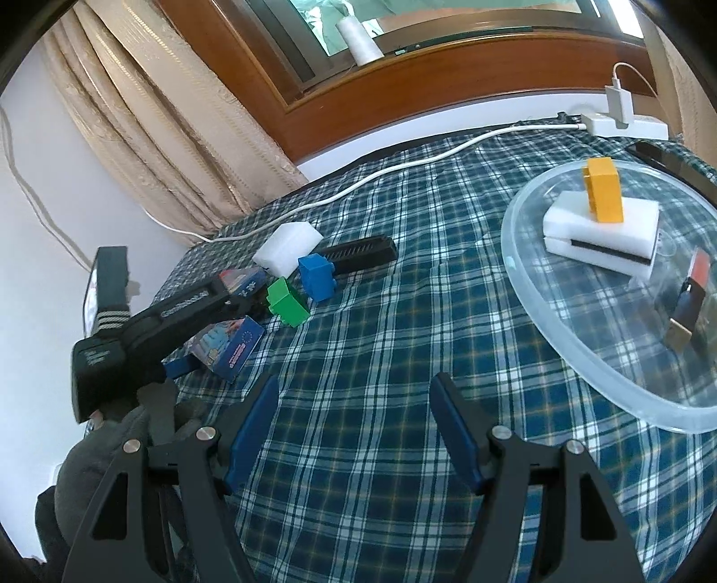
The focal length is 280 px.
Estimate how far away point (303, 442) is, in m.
0.156
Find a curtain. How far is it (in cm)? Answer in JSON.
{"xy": [170, 130], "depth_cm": 38.0}
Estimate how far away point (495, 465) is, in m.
0.061
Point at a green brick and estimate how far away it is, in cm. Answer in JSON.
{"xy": [287, 301], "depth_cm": 22.0}
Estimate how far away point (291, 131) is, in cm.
44.3
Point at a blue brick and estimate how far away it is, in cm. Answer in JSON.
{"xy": [317, 276], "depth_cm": 22.5}
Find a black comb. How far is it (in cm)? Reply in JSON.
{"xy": [359, 254], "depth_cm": 23.7}
